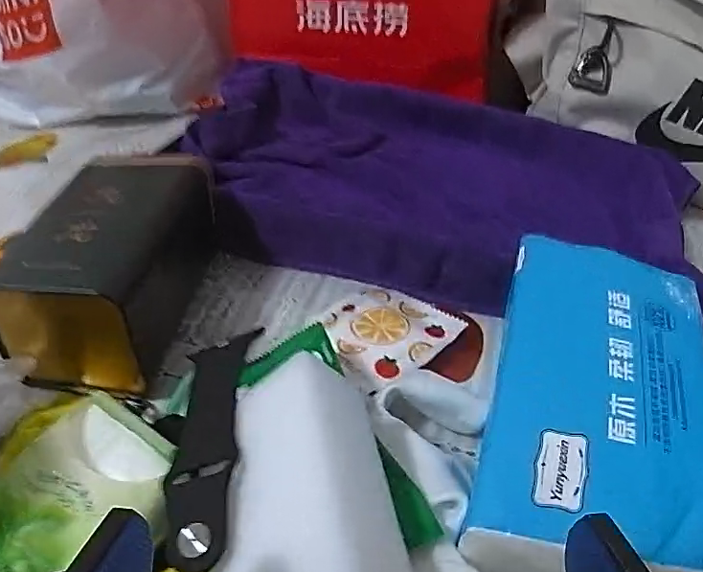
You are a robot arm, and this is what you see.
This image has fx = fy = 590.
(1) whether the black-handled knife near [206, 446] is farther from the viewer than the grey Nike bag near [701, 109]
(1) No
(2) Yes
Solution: 1
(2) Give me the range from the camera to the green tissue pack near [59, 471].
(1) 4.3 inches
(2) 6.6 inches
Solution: 2
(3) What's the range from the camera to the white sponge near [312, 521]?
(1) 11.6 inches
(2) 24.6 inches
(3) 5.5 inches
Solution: 3
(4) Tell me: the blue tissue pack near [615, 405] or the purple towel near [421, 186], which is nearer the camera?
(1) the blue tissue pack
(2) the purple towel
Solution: 1
